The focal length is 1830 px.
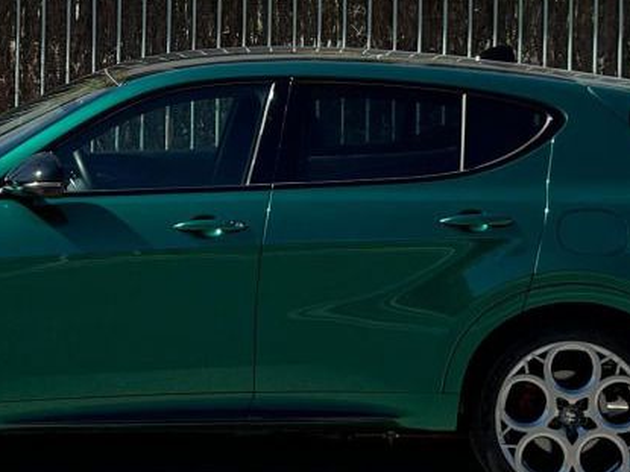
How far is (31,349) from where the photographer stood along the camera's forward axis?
6442 mm

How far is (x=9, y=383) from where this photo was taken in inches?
254

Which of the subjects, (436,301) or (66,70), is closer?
(436,301)

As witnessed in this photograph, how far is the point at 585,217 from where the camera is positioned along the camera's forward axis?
21.9 feet

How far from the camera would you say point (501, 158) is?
676cm

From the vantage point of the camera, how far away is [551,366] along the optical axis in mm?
6766

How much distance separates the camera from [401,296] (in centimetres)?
660

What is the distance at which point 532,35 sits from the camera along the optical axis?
36.8ft

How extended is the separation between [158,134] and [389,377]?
1216mm

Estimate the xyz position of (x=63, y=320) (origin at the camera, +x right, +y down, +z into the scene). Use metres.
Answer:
(-0.89, 0.30, 6.44)

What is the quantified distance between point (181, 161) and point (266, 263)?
20.1 inches

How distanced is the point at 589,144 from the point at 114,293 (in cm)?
183

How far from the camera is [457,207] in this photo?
6646 millimetres

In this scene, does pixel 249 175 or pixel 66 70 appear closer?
pixel 249 175

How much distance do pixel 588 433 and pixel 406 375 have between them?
2.35 feet

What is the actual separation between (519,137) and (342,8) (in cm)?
438

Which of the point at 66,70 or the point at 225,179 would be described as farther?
the point at 66,70

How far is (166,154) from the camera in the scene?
21.9ft

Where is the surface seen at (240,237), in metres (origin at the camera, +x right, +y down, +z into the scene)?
(-0.26, 0.01, 6.51)

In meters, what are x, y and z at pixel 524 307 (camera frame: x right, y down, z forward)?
(0.75, 0.25, 6.65)

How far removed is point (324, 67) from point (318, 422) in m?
1.31
